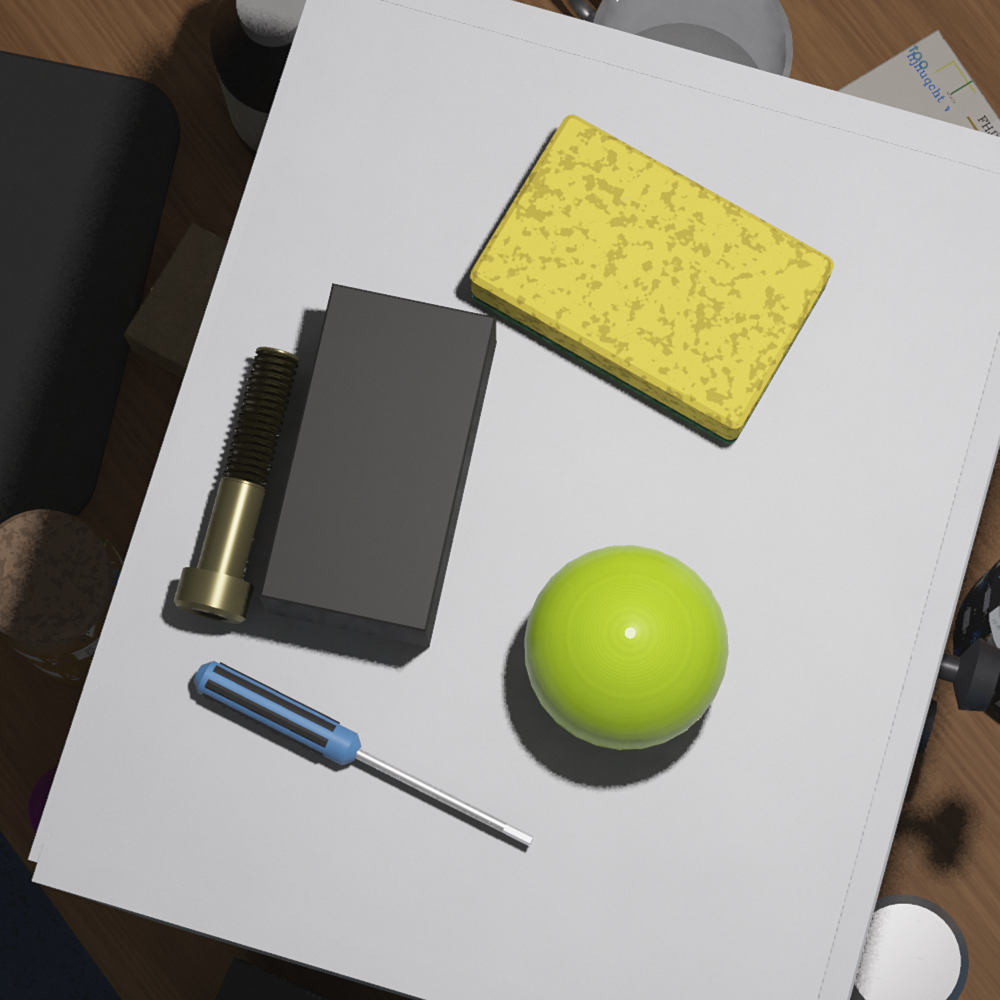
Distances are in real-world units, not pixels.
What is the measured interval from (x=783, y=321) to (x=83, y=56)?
0.525m

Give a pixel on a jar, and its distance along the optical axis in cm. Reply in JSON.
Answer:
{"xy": [55, 590], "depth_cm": 119.0}

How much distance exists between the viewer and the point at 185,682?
0.975 metres

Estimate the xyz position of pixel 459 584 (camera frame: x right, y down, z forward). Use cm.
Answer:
(-1.4, 2.9, 98.1)

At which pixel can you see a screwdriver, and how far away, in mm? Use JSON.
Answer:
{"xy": [317, 732], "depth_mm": 959}

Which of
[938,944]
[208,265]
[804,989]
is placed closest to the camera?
[804,989]

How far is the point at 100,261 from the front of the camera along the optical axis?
4.422 feet

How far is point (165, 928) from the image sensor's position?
1301 mm

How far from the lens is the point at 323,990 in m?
1.296

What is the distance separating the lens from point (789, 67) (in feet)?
4.206

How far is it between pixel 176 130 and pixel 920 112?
34.8 centimetres

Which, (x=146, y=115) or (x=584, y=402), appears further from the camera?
(x=146, y=115)

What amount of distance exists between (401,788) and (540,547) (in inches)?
3.71

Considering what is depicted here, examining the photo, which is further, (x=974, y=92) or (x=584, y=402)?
(x=974, y=92)

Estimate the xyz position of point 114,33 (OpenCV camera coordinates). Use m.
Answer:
(-0.184, -0.223, 1.379)

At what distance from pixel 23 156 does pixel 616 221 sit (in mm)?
469

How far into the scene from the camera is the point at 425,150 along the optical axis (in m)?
1.009

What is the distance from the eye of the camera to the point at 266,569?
94.3 centimetres

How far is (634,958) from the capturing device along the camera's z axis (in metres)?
0.957
